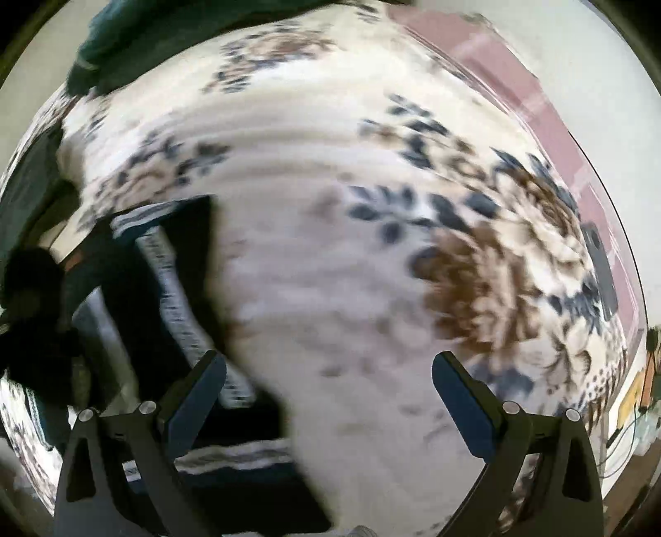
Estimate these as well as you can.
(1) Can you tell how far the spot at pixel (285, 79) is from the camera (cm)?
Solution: 24.7
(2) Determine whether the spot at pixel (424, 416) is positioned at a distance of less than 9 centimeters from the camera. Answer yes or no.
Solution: no
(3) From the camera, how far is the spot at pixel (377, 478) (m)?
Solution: 0.173
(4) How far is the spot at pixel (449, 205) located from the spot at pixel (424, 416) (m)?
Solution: 0.193
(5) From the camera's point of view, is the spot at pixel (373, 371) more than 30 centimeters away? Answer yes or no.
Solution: no
